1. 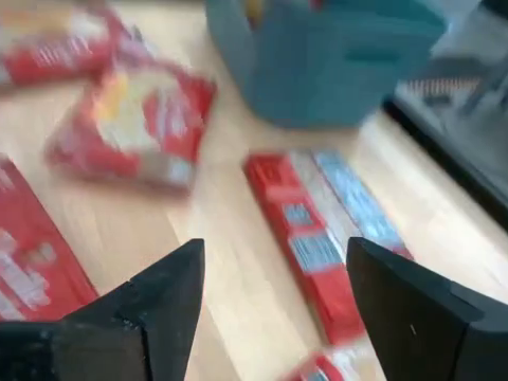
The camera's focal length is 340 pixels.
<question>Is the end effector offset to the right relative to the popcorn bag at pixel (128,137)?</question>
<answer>yes</answer>
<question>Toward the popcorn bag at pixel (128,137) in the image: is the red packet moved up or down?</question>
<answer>up</answer>
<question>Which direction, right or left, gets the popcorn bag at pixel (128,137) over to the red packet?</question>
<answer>right</answer>
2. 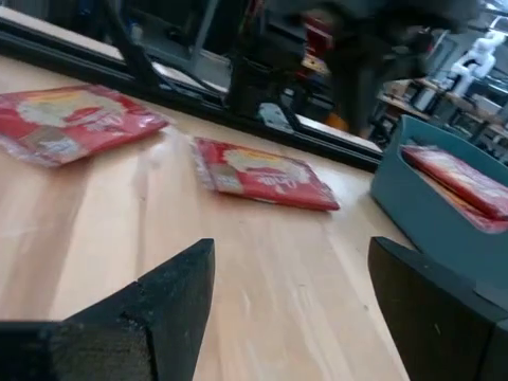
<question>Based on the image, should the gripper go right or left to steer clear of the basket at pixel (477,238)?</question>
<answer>left</answer>
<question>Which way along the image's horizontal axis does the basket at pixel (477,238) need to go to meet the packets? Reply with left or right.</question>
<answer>left</answer>
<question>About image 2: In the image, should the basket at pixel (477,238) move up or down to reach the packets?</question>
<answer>up</answer>
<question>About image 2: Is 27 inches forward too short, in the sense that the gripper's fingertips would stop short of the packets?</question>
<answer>no</answer>
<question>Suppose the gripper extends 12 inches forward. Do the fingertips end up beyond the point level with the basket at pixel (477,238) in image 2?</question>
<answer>yes</answer>
